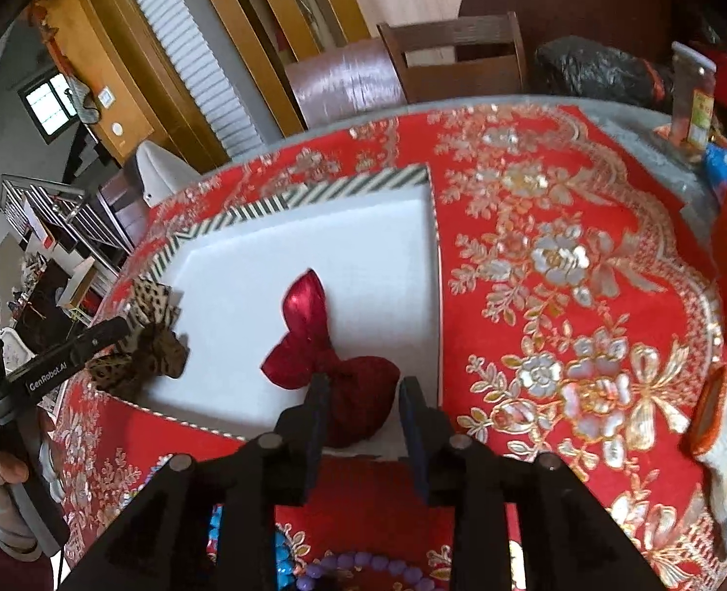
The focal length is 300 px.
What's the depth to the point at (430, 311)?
about 7.5 inches
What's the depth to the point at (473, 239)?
about 8.7 inches
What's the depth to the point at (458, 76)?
about 24.6 inches
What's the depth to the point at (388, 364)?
about 5.8 inches
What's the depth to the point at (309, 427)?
about 3.2 inches
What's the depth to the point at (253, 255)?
about 11.6 inches
